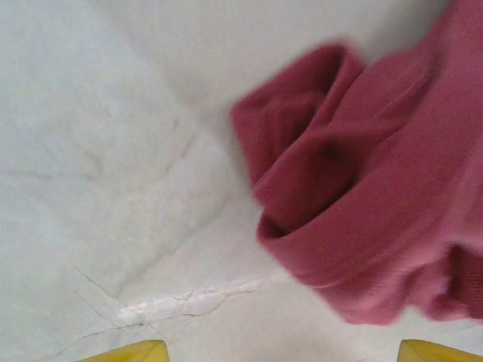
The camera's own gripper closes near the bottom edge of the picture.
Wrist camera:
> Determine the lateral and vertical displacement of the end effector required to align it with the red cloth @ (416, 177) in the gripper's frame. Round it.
Right by 4 centimetres, then up by 4 centimetres
